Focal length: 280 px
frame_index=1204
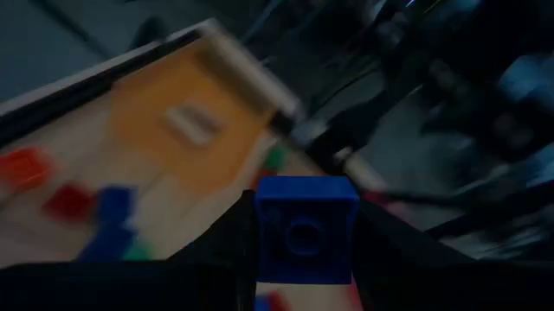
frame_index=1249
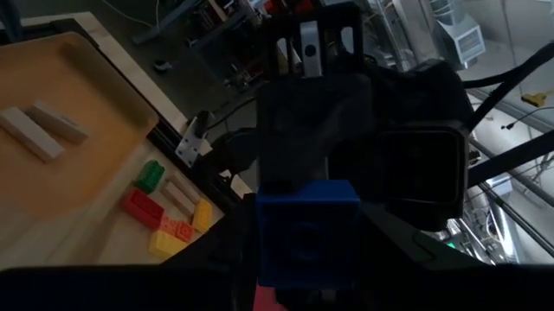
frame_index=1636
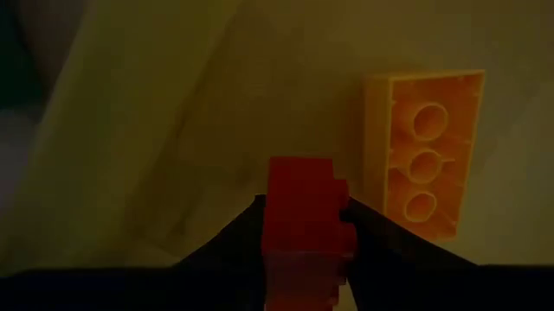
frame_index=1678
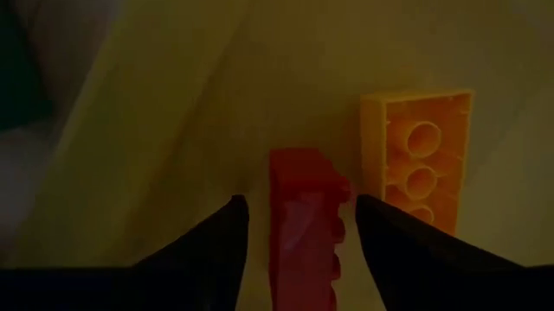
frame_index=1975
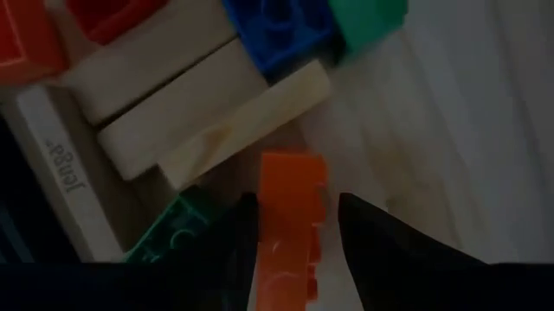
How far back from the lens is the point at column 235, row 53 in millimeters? 110 mm
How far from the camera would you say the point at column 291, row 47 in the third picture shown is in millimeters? 100 mm
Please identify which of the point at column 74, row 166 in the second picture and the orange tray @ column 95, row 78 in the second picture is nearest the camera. The point at column 74, row 166 in the second picture
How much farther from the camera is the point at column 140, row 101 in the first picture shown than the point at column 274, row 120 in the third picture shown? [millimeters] 311 mm
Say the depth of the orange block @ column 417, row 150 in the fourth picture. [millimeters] 95 mm
